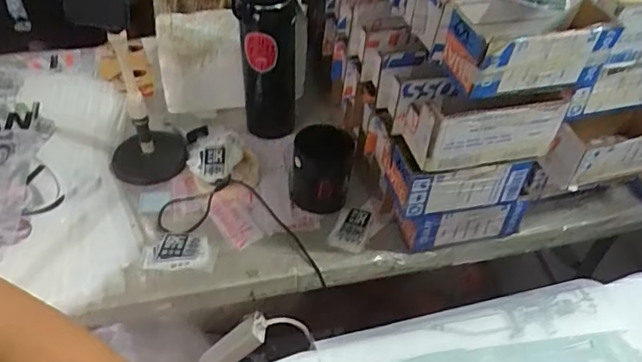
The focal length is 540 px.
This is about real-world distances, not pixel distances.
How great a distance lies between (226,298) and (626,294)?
0.446 m

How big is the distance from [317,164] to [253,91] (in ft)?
0.690

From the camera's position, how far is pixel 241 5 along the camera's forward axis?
0.737m

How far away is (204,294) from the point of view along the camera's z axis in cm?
66.7

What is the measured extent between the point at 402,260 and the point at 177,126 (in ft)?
1.487

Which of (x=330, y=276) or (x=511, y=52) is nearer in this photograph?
(x=511, y=52)

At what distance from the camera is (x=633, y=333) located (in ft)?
1.594

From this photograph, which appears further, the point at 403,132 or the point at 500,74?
the point at 403,132

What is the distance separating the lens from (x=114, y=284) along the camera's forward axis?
2.172 ft

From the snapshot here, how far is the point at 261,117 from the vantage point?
93.4 cm

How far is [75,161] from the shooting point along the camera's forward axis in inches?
31.93

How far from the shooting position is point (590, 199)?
816mm

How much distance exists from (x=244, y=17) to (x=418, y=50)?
263mm

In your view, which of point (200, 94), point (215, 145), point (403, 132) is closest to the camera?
point (403, 132)

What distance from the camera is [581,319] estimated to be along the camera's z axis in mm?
494

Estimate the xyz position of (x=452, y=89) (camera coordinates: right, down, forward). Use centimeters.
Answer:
(14.2, -9.9, 58.7)

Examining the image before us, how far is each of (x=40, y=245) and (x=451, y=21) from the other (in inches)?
22.06

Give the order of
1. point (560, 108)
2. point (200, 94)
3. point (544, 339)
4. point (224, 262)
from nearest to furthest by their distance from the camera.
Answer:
point (544, 339)
point (560, 108)
point (224, 262)
point (200, 94)

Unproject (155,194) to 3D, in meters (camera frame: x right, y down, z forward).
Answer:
(-0.240, 0.019, 0.785)

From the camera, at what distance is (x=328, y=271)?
0.709m

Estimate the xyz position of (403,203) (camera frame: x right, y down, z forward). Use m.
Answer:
(0.097, 0.026, 0.637)

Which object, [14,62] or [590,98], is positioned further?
[14,62]

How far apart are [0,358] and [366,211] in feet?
1.768
